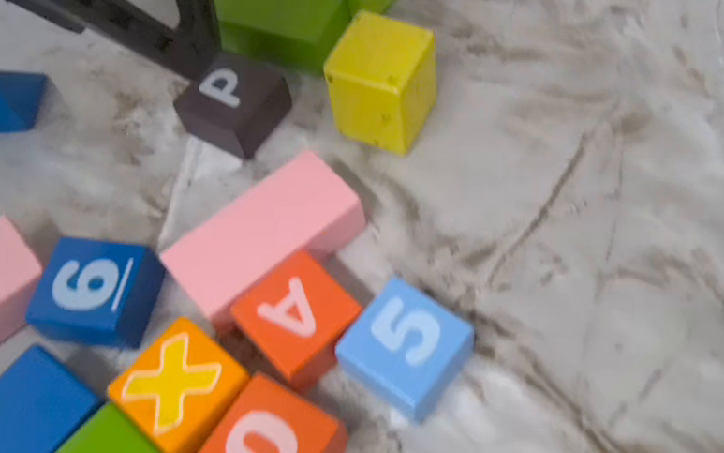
| front-most of the point at (546, 445), the point at (213, 333) | The point at (546, 445) |
| viewer distance to the point at (302, 320) | 18.8 cm |
| estimated depth of the point at (610, 251) | 20.4 cm |
| estimated depth of the point at (184, 446) | 17.0 cm |
| the point at (474, 405) z-depth | 18.1 cm |
| the point at (149, 361) distance from lens | 18.3 cm |
| the point at (546, 445) to the point at (610, 251) dist | 6.7 cm |
| range the point at (213, 333) to the point at (302, 320) | 3.6 cm |
